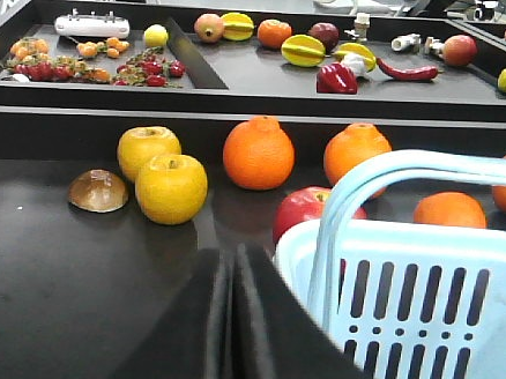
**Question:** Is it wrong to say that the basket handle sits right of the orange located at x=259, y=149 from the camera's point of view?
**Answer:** No

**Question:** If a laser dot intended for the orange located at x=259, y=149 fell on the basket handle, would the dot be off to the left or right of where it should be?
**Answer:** Right

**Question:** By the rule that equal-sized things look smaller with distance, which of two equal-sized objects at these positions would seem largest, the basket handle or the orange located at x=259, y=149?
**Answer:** The basket handle

